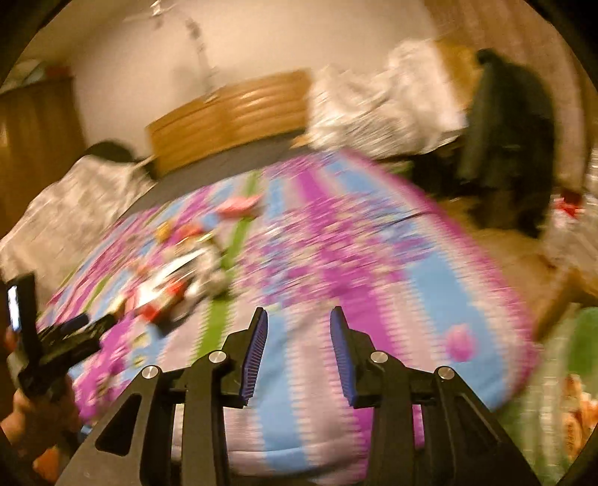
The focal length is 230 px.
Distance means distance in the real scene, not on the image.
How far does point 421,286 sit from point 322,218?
0.260 metres

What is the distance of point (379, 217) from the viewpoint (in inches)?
16.47

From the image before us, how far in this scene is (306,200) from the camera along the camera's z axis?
1.883 feet

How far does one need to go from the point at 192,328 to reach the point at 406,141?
1279 millimetres

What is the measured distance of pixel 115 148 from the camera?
4.884 ft

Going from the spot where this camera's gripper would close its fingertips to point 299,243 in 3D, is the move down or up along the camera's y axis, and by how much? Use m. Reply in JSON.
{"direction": "up", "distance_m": 0.059}

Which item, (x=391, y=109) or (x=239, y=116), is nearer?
(x=391, y=109)

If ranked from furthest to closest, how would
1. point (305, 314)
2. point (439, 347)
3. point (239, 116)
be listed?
point (239, 116)
point (305, 314)
point (439, 347)

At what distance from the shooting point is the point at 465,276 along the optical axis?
0.254 meters

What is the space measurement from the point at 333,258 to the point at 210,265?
0.188 meters

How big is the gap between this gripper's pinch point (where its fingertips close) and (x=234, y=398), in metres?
0.071

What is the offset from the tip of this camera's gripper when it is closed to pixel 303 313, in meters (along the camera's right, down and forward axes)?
(0.005, 0.037, 0.158)

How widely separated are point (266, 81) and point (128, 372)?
1.998m

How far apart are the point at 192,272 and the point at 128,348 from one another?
187mm

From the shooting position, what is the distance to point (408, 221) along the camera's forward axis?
388 millimetres

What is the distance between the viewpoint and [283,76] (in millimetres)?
1448

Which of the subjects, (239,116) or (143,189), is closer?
(143,189)

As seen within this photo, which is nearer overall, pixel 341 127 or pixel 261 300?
pixel 261 300

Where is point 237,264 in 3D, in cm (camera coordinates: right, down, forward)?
(-11.2, 1.6, 41.4)

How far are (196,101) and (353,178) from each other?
68.08 inches

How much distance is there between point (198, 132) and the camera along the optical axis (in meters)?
1.626

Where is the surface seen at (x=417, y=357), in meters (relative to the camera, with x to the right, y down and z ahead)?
(0.122, 0.105, 0.198)

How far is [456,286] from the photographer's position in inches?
9.74

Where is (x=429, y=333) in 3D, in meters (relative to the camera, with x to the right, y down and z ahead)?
(0.144, 0.086, 0.214)

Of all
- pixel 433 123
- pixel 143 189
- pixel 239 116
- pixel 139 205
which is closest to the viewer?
pixel 433 123

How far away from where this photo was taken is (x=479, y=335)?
0.189 metres

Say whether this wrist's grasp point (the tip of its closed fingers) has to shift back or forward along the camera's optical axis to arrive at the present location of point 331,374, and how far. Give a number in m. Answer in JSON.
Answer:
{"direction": "forward", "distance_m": 0.084}
